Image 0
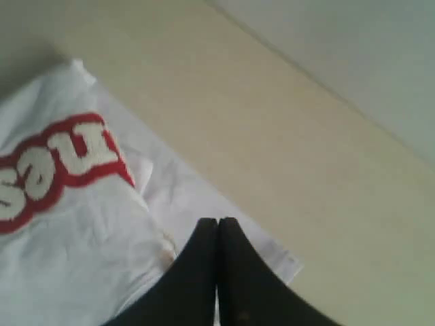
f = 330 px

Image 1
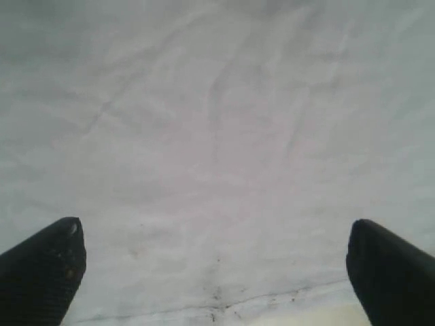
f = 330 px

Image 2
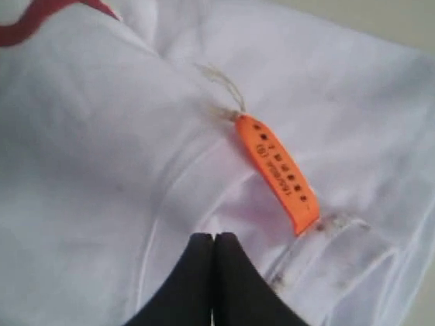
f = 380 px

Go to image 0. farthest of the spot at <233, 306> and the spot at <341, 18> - the spot at <341, 18>
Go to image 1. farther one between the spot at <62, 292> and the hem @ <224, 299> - the hem @ <224, 299>
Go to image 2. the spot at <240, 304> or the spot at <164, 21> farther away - the spot at <164, 21>
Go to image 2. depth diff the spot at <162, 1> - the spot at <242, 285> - 14.6 cm
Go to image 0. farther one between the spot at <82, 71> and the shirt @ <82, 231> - the spot at <82, 71>
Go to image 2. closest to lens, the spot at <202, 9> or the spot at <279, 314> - the spot at <279, 314>
